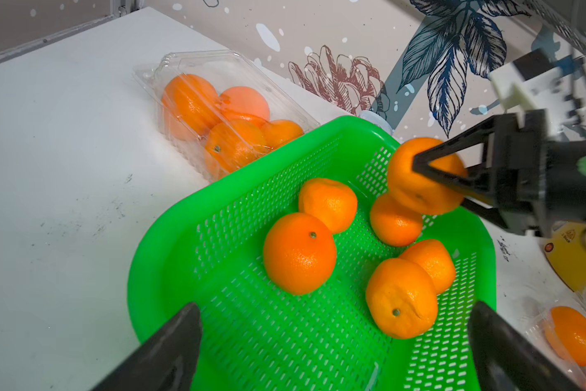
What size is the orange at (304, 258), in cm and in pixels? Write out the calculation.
True size ≈ 7.3 cm
Edge pixels: (272, 226), (326, 280)
Apparent size = √((326 − 272)² + (280 − 226)²) = 76 px
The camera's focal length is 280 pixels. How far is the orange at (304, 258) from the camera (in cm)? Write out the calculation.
Depth = focal length × true size / apparent size = 280 × 7.3 / 76 = 26.9 cm
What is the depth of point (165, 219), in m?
0.188
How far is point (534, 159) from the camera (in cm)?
19.2
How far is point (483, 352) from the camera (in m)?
0.085
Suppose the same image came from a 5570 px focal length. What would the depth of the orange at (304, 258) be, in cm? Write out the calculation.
Depth = focal length × true size / apparent size = 5570 × 7.3 / 76 = 535.0 cm
